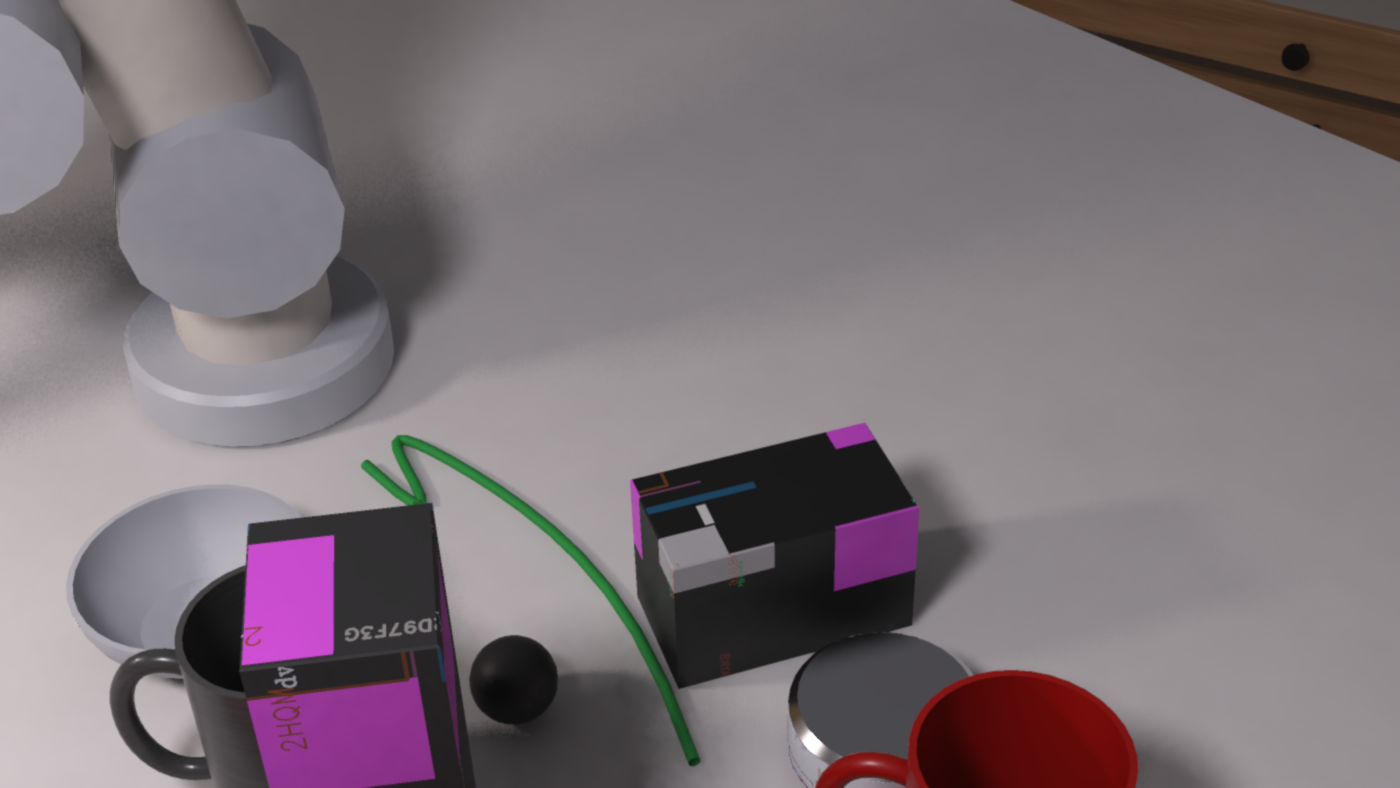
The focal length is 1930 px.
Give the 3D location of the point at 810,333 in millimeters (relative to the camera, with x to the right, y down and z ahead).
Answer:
(62, -34, 1092)

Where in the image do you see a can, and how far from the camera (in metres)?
(863, 700), 0.833 metres

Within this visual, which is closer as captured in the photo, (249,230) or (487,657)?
(487,657)

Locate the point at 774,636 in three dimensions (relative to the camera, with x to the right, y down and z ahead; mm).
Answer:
(34, 111, 886)

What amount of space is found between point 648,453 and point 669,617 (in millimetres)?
163

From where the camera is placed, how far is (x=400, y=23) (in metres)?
1.386

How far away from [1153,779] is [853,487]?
0.182 m

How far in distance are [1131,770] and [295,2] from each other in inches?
36.99

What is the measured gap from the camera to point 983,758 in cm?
77.8

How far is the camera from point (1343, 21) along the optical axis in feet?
6.285

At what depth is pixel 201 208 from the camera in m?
0.941

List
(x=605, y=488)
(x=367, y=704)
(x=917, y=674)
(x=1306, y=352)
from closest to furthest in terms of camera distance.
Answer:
(x=367, y=704)
(x=917, y=674)
(x=605, y=488)
(x=1306, y=352)

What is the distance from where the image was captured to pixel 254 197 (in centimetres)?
94.5

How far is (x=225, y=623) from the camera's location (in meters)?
0.802

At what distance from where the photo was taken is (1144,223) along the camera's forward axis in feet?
3.832

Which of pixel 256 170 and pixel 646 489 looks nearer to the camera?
pixel 646 489

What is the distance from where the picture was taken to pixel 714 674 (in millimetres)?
888

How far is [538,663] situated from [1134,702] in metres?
0.269
